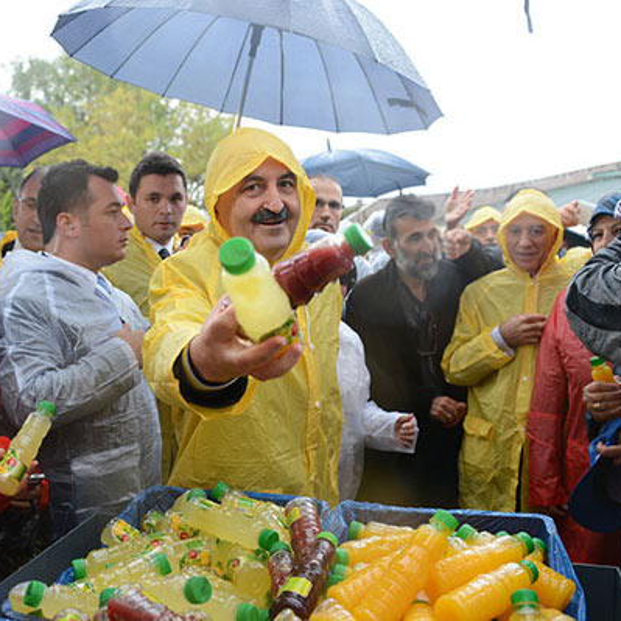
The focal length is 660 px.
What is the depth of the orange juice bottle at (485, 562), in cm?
200.2
